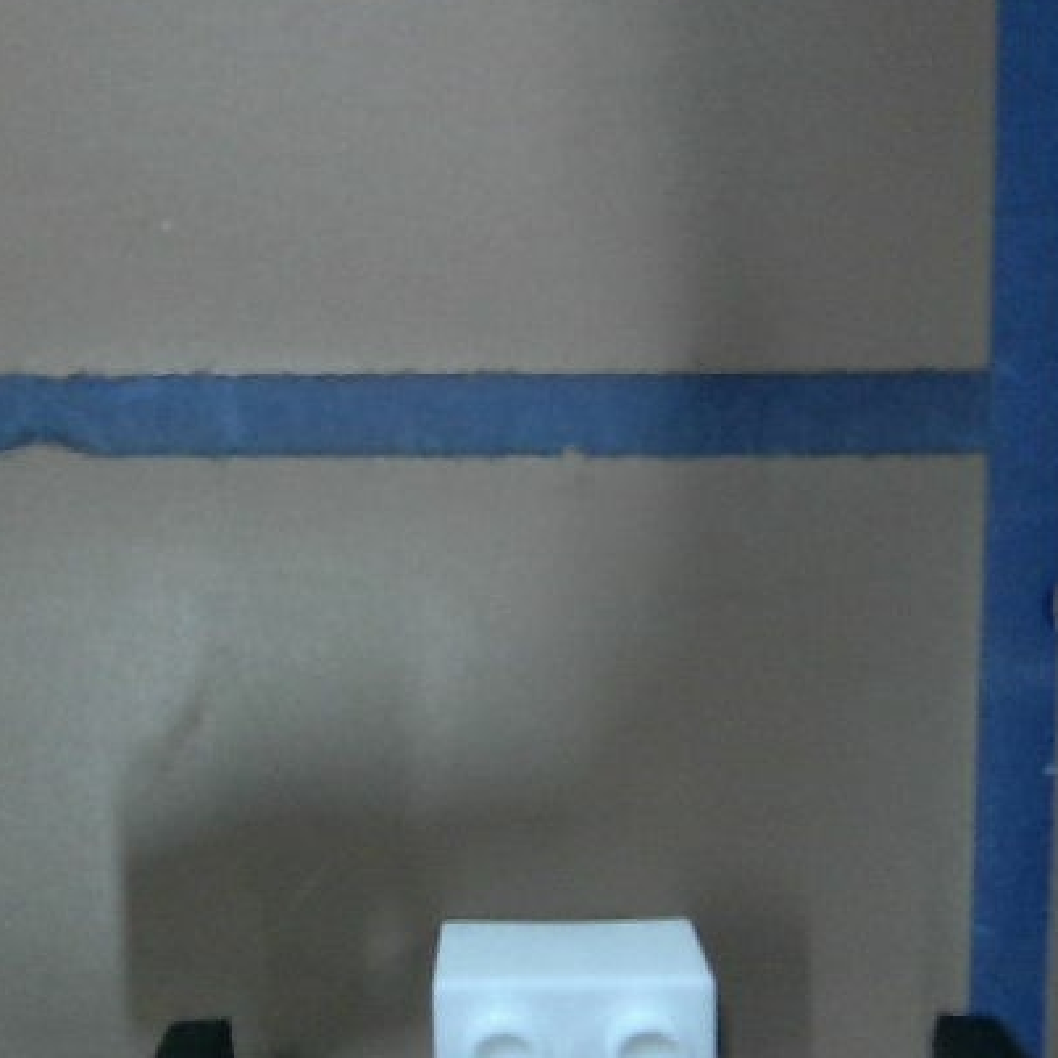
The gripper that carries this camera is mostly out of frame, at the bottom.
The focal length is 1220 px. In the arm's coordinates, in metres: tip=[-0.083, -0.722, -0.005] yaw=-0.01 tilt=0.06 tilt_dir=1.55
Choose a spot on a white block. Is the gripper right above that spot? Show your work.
White block: pixel (575, 1030)
Where the gripper would land: (590, 1037)
Offset right in the picture ≈ -0.003 m
Offset up in the picture ≈ 0.008 m
Picture right, in the arm's axes = (cos(yaw), sin(yaw)) = (cos(-0.01), sin(-0.01)) = (1.000, -0.010)
Picture up, in the arm's axes = (-sin(yaw), cos(yaw)) = (0.010, 1.000)
Move = offset right · picture right + offset up · picture up = -0.003 · (1.000, -0.010) + 0.008 · (0.010, 1.000) = (-0.003, 0.008) m
Goal = tip + move = (-0.083, -0.722) + (-0.003, 0.008) = (-0.086, -0.714) m
Distance to move = √((-0.003)² + 0.008²) = 0.009 m
Lined up (within 0.02 m)? 0.009 < 0.02, so yes
